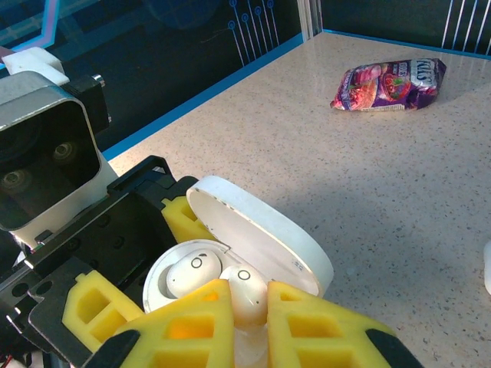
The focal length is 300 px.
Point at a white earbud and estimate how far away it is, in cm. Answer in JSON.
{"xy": [200, 267], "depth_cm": 11.0}
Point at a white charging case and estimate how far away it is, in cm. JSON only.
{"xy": [256, 237], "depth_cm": 9.6}
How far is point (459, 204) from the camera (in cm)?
31.4
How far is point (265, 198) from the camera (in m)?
0.396
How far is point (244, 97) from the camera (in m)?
0.596
